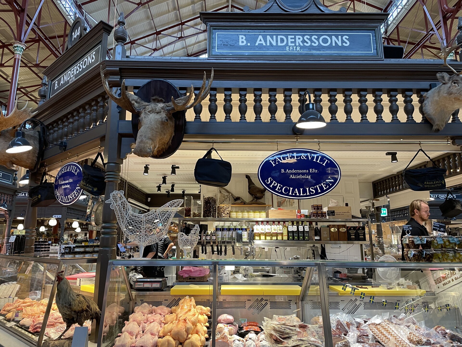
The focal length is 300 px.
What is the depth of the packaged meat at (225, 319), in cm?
275.0
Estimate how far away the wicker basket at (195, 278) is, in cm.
349.6
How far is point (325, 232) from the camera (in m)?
7.62
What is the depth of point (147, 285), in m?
3.07
